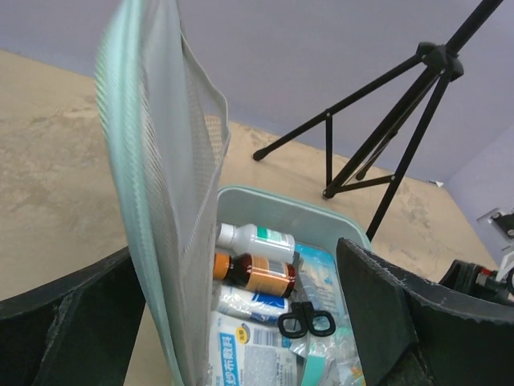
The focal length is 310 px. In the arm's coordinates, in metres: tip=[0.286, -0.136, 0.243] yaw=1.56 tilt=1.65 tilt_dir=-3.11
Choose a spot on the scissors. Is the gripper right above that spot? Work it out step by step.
Scissors: pixel (302, 314)
Where the gripper would land: (154, 383)
Error right in the picture ≈ 0.136 m
Error up in the picture ≈ 0.073 m
Picture right, in the arm's axes = (cos(yaw), sin(yaw)) = (cos(1.56), sin(1.56)) = (0.011, 1.000)
Picture up, in the arm's axes = (-sin(yaw), cos(yaw)) = (-1.000, 0.011)
Move = error right × picture right + error up × picture up = 0.136 × (0.011, 1.000) + 0.073 × (-1.000, 0.011) = (-0.072, 0.137) m
New position = tip + move = (0.286, -0.136) + (-0.072, 0.137) = (0.214, 0.001) m
Length of the move = √((-0.072)² + 0.137²) = 0.155 m
Lined up (within 0.02 m)? 0.155 ≥ 0.02, so no
